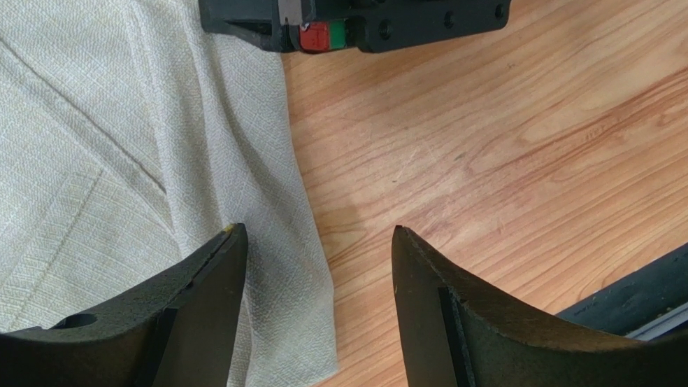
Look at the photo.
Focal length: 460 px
Q1. Where along the depth axis is point (570,210), counting from the camera?
A1. Around 19.5 cm.

Q2. how far between point (680,232) and point (570,210)
A2. Around 5.1 cm.

Q3. closest to cam between point (41,31) and point (596,257)?
A3. Point (41,31).

Q4. the camera and point (680,232) less than 30 cm apart? (yes/no)
A4. Yes.

Q5. camera to point (633,292) distance pls
A5. Around 20.8 cm.

